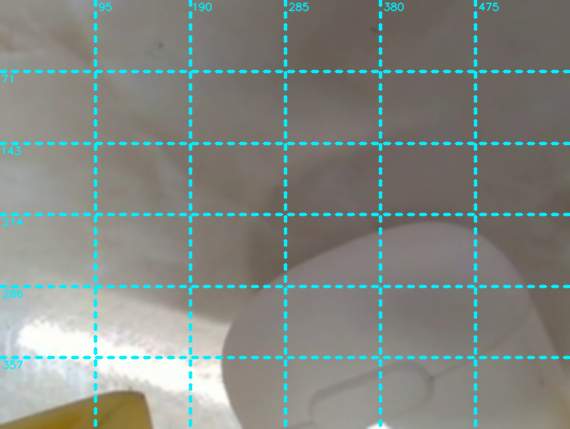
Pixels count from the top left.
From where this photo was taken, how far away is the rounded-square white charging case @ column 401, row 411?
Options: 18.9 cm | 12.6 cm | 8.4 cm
8.4 cm
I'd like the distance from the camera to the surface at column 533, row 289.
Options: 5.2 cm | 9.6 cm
9.6 cm
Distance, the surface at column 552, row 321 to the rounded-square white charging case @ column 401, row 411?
3.1 cm
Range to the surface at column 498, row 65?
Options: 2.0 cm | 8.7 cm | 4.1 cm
8.7 cm
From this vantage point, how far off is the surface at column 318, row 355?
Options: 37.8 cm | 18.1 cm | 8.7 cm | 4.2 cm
8.7 cm
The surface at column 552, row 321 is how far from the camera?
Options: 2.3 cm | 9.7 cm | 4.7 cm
9.7 cm
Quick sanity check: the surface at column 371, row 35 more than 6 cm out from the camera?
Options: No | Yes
Yes
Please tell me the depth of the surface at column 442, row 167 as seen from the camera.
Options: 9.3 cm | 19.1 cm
9.3 cm
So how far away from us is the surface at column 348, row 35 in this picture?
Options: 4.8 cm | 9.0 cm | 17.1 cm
9.0 cm
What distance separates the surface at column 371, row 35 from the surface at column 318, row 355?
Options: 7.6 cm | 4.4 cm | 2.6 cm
4.4 cm
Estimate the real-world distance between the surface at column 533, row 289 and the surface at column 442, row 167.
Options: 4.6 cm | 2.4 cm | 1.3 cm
2.4 cm
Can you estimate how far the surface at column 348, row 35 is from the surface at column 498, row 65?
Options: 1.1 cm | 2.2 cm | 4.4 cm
2.2 cm
